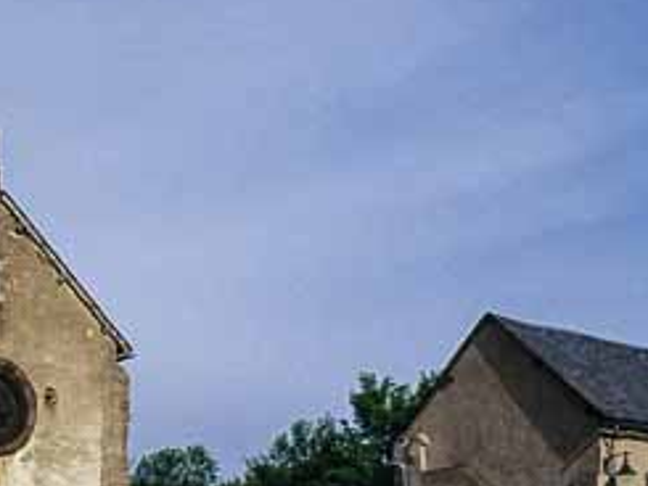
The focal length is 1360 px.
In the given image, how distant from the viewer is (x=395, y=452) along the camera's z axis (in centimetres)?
3781

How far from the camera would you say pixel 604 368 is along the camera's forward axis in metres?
36.8

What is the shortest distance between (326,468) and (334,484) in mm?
879

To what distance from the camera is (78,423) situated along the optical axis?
30528mm

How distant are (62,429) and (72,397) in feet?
2.63

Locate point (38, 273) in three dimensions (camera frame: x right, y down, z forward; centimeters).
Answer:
(-653, 69, 3071)

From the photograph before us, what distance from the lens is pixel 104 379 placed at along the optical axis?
31321 millimetres

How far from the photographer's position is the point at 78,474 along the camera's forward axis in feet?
99.0

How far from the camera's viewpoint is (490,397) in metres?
35.8

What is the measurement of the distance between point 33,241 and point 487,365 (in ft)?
41.4

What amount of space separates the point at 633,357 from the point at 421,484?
739cm

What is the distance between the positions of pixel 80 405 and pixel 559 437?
11722 mm

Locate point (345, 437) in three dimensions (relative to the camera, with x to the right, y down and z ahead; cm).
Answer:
(80, 742, 5183)

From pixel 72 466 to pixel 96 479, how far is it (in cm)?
70

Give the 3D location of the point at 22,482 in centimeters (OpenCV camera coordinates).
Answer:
(-659, 524, 2913)

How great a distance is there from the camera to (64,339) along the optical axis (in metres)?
30.9

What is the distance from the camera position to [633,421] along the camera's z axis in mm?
33332

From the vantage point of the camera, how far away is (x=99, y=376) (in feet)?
103
